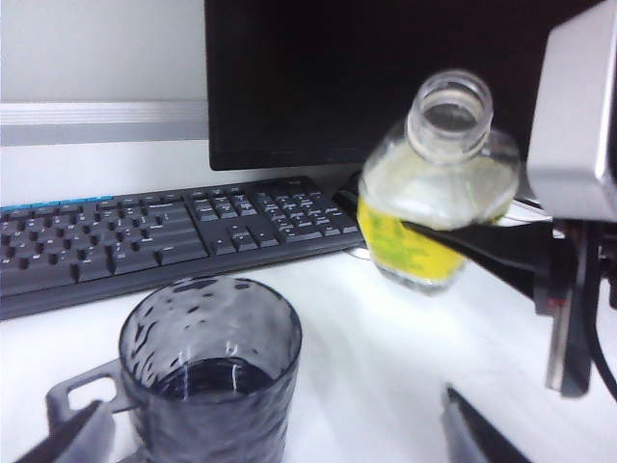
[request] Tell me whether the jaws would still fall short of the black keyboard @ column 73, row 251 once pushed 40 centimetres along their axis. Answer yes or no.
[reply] no
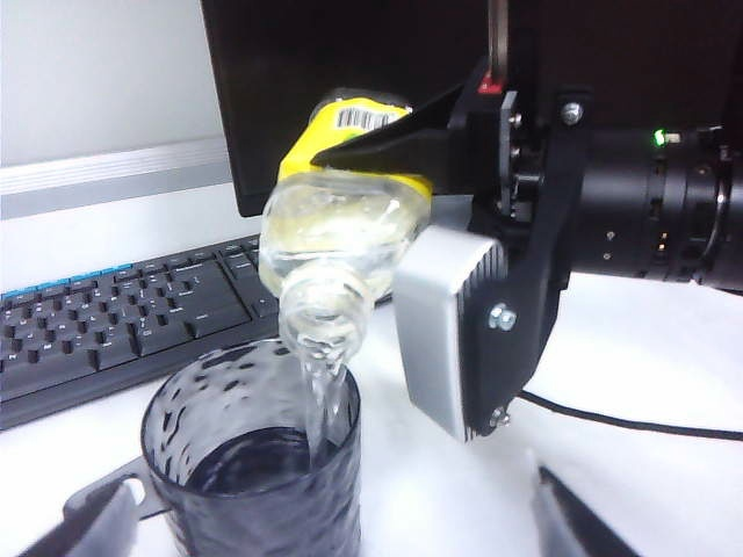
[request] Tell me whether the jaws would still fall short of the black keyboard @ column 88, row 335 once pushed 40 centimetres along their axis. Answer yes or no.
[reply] no
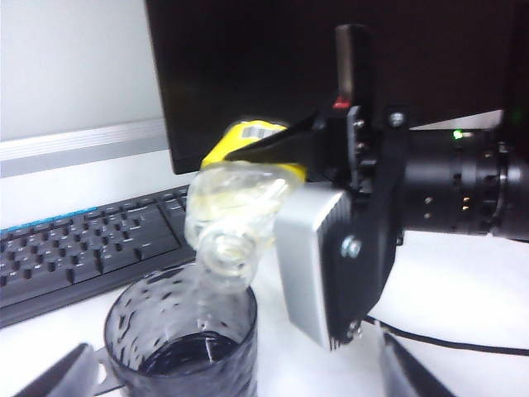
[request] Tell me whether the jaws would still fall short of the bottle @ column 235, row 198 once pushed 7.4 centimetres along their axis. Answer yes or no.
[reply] yes
